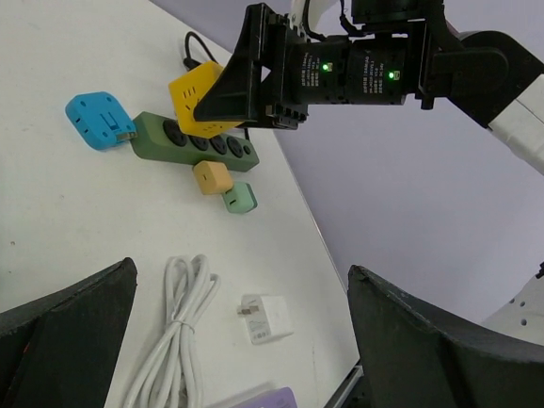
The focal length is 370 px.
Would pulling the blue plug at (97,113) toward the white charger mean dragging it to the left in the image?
no
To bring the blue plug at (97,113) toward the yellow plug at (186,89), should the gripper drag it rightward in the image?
yes
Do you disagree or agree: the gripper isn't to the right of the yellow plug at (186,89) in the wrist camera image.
disagree
